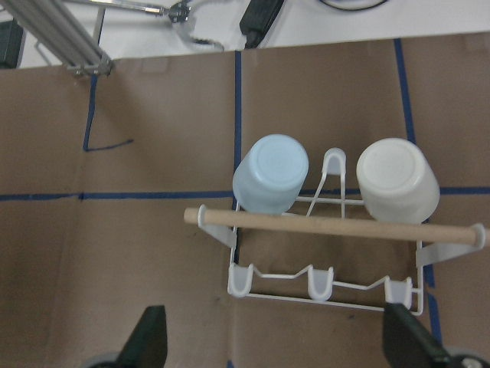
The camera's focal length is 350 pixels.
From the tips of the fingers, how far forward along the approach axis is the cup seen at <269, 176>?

about 17.3 cm

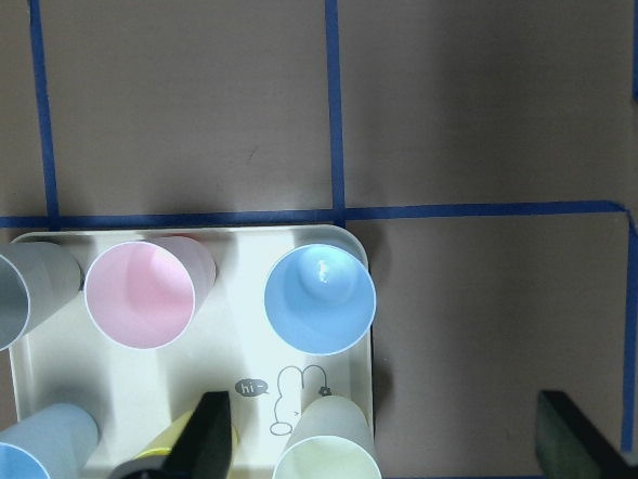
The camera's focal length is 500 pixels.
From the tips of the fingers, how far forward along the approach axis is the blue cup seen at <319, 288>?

about 25.0 cm

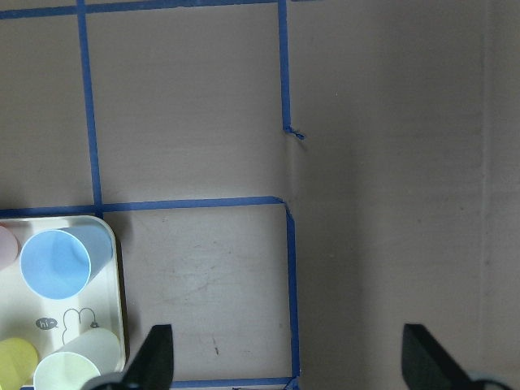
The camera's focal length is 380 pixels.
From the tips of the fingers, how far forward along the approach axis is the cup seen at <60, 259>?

about 28.9 cm

